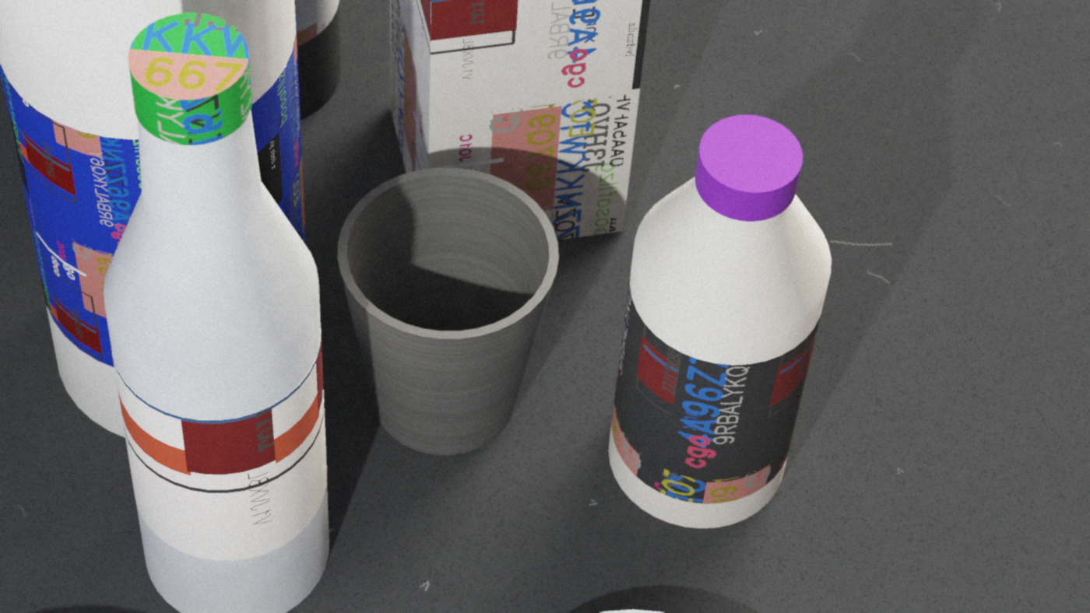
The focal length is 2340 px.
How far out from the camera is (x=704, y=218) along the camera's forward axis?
0.688 meters

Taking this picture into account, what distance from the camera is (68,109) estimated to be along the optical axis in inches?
26.15

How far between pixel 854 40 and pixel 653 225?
0.810 feet

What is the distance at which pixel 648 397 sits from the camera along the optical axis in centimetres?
73.9

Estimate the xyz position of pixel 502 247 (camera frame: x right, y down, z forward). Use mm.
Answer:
(-14, -20, 781)

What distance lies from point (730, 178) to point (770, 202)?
1.4 cm

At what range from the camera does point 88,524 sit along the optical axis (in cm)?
77.0

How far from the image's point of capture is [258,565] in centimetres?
72.4

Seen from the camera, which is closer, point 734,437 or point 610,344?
point 734,437

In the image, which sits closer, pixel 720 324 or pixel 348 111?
pixel 720 324

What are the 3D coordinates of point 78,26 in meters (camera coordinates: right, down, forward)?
(-0.126, -0.076, 0.634)

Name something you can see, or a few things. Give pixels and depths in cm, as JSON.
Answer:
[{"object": "cup", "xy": [446, 281], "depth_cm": 80.0}]

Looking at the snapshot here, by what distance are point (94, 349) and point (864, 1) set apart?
35.6 centimetres

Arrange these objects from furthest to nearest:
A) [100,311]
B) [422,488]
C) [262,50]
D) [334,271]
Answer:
[334,271]
[422,488]
[100,311]
[262,50]

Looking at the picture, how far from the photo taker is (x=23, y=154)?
704mm

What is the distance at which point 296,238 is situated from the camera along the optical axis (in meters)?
0.652

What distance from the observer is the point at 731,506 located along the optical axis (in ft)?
2.537

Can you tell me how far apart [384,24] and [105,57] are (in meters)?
0.284
